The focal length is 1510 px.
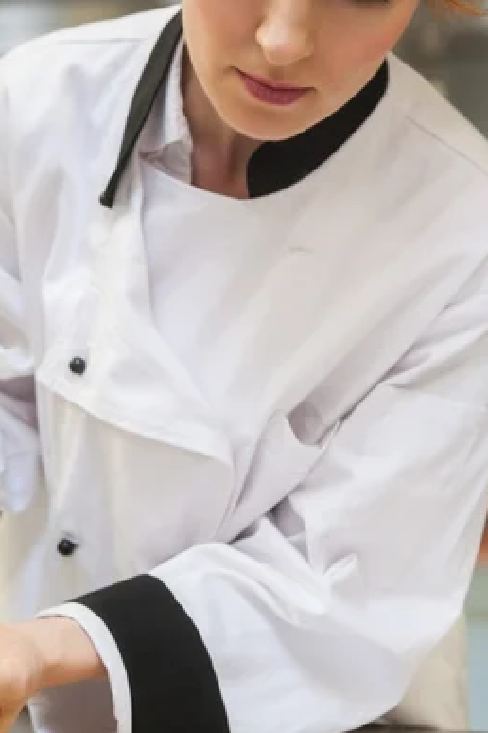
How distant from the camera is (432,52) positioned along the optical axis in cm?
450

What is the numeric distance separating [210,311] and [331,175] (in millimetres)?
176

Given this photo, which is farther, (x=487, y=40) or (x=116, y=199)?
(x=487, y=40)

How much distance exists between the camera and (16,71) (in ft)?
5.17

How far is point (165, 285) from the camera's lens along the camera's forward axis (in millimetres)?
1495

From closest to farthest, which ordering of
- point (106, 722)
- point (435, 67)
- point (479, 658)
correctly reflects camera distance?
point (106, 722), point (435, 67), point (479, 658)

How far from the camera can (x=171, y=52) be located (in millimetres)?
1525

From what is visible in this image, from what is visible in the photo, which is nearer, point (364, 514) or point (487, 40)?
point (364, 514)

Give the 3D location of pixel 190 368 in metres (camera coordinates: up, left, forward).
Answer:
(0.00, 0.05, 1.46)

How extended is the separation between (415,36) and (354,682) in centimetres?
353

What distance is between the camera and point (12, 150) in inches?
60.9

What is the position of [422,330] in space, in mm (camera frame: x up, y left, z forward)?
(34, -168, 1429)

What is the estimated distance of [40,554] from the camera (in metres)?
1.58

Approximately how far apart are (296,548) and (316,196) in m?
0.34

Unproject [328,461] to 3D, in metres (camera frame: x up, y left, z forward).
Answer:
(-0.09, -0.08, 1.41)

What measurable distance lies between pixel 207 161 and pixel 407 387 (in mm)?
315

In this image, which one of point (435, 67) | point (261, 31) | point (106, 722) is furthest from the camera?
point (435, 67)

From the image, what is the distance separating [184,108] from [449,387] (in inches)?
15.2

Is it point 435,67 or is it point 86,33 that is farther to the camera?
point 435,67

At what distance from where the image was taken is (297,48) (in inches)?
47.6

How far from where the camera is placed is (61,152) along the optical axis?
1.53 meters

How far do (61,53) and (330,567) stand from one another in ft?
1.99

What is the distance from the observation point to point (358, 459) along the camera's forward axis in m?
1.39
